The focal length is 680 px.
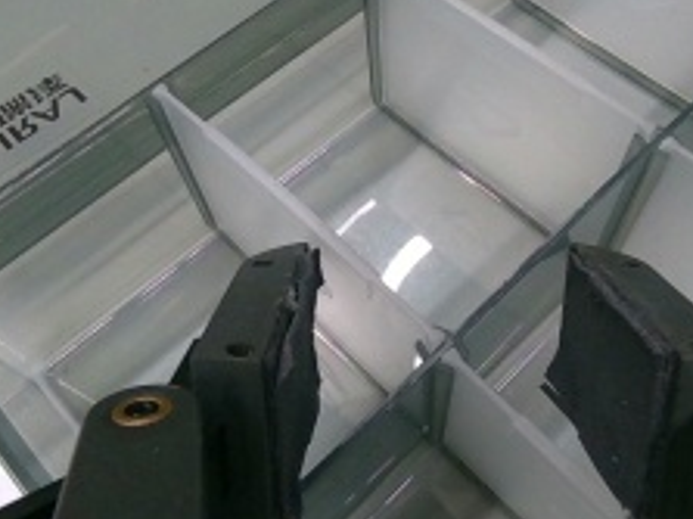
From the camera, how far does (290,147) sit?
15.8 centimetres

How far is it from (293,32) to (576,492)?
0.09 meters

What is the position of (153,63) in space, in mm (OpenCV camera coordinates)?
(-48, -49, 177)

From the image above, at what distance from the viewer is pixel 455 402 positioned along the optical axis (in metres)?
0.10

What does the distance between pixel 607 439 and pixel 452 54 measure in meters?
0.08

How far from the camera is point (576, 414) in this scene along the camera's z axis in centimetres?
8.7

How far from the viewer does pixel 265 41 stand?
0.409 feet

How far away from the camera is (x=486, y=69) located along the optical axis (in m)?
0.12

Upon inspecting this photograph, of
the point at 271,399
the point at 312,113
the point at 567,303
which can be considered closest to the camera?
the point at 271,399

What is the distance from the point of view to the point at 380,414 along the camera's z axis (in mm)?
78

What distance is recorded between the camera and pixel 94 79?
17.6cm

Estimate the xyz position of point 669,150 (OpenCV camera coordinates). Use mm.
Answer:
(49, -17, 100)

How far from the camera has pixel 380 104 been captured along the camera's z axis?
0.16 m

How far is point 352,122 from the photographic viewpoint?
0.16 metres

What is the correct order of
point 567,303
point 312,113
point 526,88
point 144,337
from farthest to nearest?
point 312,113
point 144,337
point 526,88
point 567,303

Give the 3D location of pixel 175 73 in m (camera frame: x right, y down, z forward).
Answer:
(-0.028, -0.031, 0.115)

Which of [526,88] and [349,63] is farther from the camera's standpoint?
[349,63]

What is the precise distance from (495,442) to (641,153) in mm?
49

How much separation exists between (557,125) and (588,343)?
5.1 centimetres

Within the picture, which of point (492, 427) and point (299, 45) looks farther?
point (299, 45)

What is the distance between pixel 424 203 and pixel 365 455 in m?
0.07

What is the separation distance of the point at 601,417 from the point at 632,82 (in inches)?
4.33

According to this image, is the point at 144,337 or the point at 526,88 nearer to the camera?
the point at 526,88
